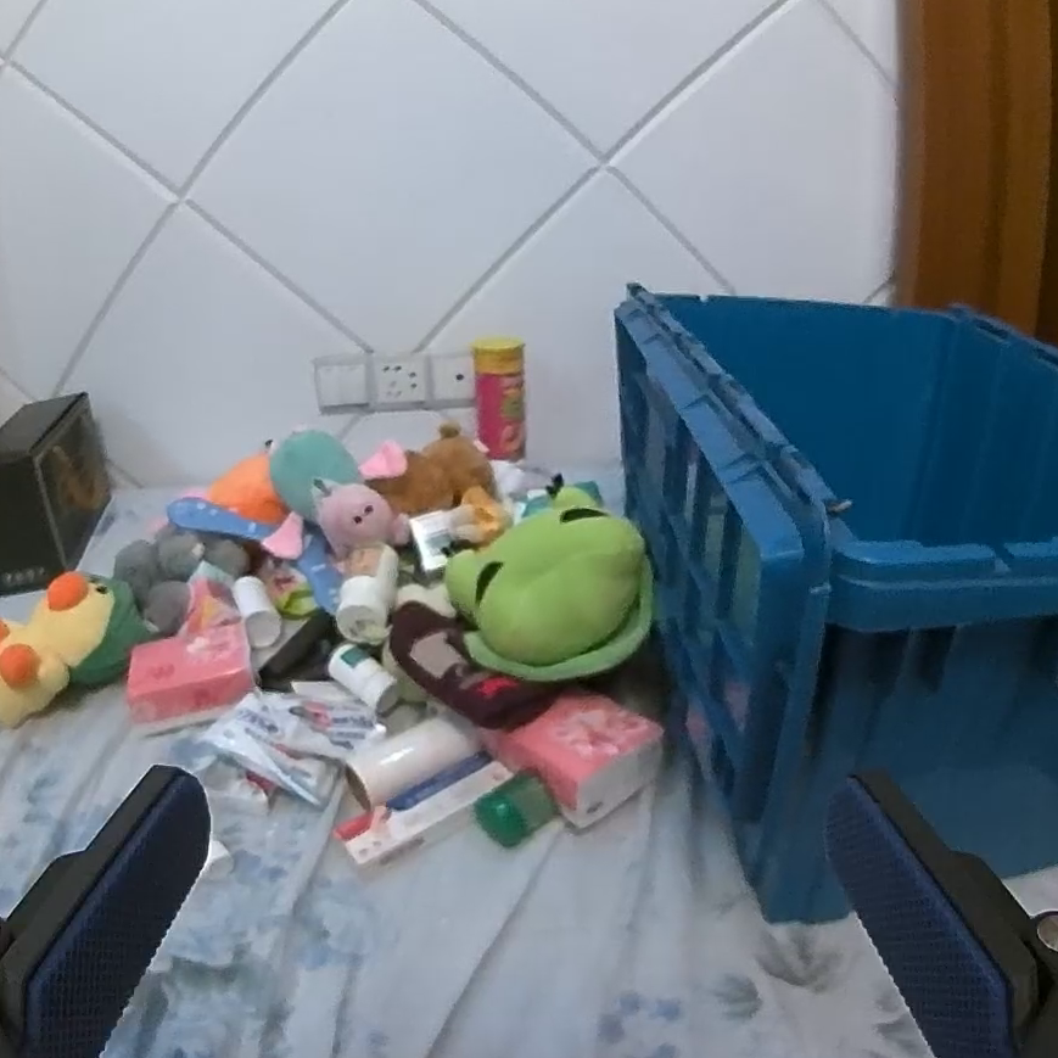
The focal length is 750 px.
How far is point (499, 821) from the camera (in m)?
0.49
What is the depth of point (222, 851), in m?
0.47
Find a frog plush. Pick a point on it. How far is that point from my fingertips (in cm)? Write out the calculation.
Where the fingertips would meet: at (524, 759), depth ~ 12.9 cm
Frog plush: at (557, 603), depth ~ 51.5 cm
Ahead = object depth - fingertip depth = 51.5 - 12.9 = 38.6 cm
Right of the fingertips ~ 2.6 cm
Down from the fingertips ~ -0.2 cm
Total distance = sqrt(ahead**2 + right**2 + down**2) = sqrt(38.6**2 + 2.6**2 + (-0.2)**2) = 38.7 cm
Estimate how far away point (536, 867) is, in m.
0.48
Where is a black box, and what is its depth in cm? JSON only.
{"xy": [35, 487], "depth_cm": 76.7}
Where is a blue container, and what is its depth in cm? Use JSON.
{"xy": [942, 559], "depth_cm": 25.3}
